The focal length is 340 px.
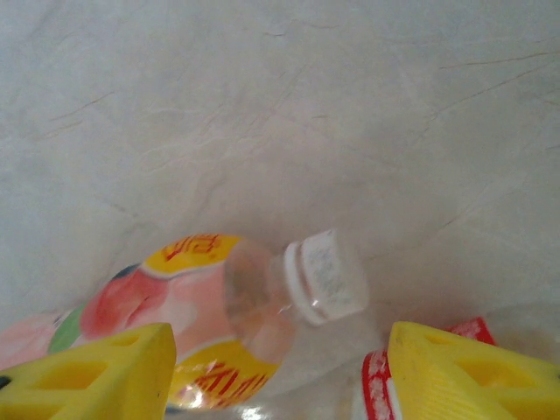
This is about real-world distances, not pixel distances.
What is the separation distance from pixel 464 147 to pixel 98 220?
0.19 meters

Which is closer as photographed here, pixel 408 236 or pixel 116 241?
pixel 408 236

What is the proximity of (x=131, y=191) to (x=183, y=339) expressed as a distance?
103 mm

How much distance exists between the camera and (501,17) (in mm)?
122

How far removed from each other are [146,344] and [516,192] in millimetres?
137

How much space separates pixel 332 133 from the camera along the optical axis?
14.8 centimetres

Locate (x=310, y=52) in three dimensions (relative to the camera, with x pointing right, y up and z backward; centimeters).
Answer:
(1.4, 6.7, -14.4)

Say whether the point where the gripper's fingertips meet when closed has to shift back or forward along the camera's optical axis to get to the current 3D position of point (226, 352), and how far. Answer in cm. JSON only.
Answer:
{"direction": "forward", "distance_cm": 2.0}

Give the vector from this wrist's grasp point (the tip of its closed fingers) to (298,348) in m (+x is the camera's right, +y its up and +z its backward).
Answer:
(0.010, -0.034, -0.079)

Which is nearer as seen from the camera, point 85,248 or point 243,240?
point 243,240

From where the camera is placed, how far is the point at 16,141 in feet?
0.68

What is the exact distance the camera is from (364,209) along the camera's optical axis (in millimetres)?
149

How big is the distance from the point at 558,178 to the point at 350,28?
0.10 m

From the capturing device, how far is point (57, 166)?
20.0 centimetres

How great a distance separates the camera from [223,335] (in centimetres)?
11.2

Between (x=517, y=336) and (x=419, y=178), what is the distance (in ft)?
0.25

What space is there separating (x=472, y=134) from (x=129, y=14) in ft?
0.55

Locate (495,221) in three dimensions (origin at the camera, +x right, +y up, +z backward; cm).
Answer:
(8.6, -0.4, -13.4)

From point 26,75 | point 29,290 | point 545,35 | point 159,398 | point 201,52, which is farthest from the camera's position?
point 29,290

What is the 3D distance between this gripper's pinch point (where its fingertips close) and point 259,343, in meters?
0.03

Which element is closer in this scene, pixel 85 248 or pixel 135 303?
pixel 135 303

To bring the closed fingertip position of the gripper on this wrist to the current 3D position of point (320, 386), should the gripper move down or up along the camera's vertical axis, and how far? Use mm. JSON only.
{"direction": "down", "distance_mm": 53}

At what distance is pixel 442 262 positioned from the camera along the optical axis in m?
0.14

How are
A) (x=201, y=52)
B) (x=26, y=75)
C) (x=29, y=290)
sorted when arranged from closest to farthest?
1. (x=201, y=52)
2. (x=26, y=75)
3. (x=29, y=290)

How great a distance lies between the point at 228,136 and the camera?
163 millimetres

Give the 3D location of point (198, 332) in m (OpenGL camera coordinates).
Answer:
(-0.025, -0.039, -0.112)

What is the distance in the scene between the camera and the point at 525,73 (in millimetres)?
122
